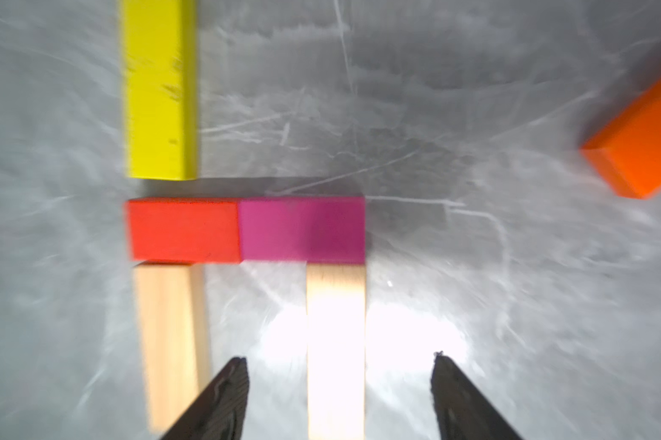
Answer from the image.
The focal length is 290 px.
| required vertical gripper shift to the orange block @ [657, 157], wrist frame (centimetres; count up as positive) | +5.4 |
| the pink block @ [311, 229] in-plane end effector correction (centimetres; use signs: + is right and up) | [-0.8, +2.0] |
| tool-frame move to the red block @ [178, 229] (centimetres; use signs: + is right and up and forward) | [-7.5, +1.7, +5.9] |
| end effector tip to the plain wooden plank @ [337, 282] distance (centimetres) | 4.7 |
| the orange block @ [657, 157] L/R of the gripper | right |
